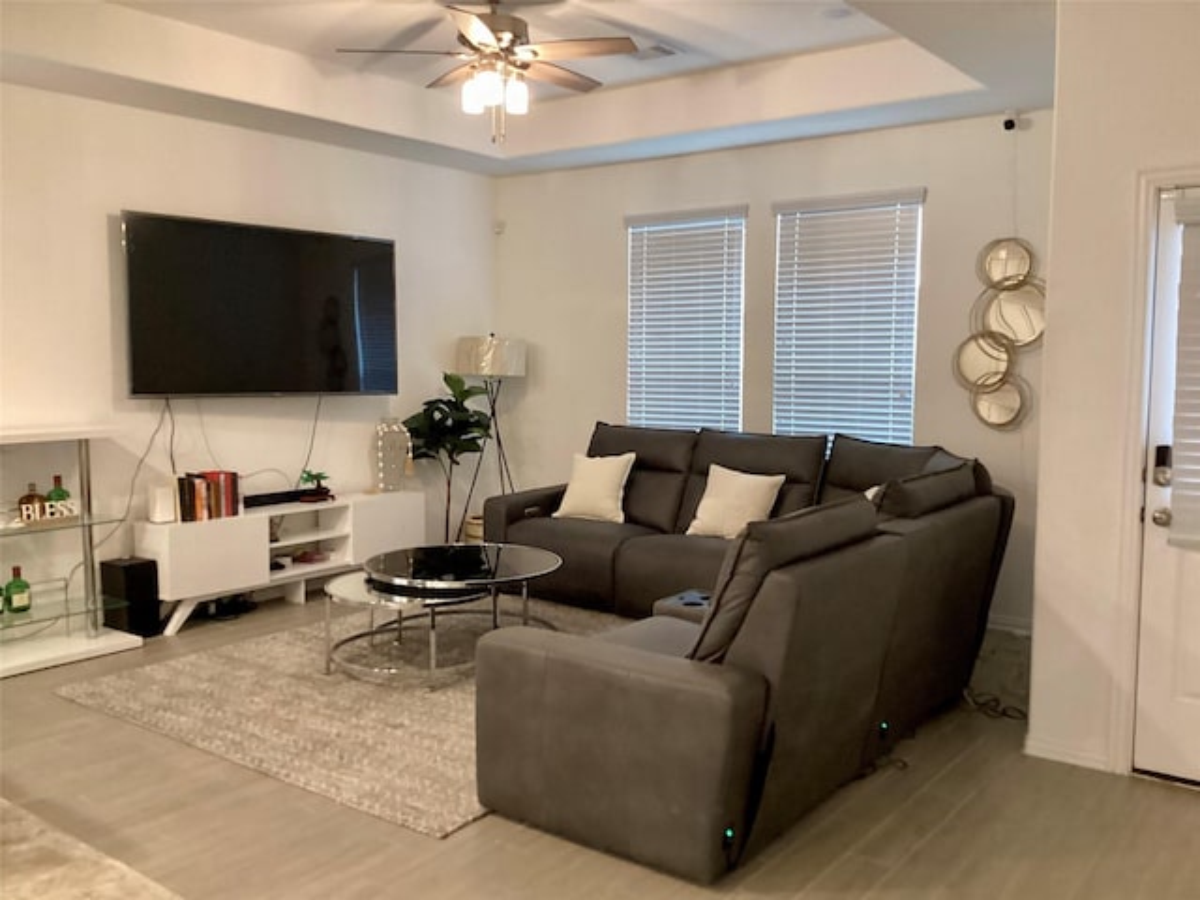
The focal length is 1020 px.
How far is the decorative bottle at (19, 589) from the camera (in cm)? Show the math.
Edges: (17, 565), (17, 613)
Physical size ~ 22.4 cm
Size in pixels = 613 - 565 = 48 px
Depth = focal length * physical size / size in pixels = 1020 * 22.4 / 48 = 476.0 cm
